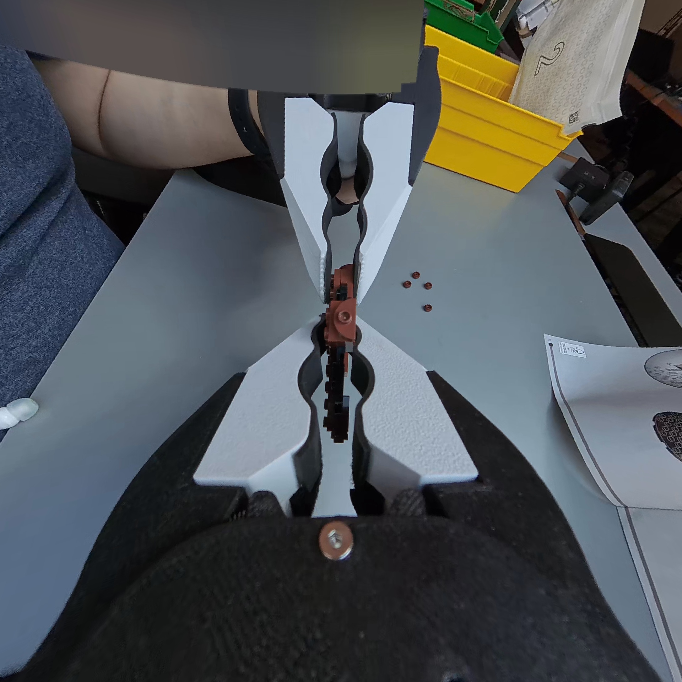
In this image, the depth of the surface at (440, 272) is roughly 33 cm.
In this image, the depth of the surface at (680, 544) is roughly 21 cm.
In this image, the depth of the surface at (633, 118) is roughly 169 cm.
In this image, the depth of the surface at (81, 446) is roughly 17 cm.
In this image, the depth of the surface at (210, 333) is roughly 22 cm.
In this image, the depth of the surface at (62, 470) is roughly 16 cm.
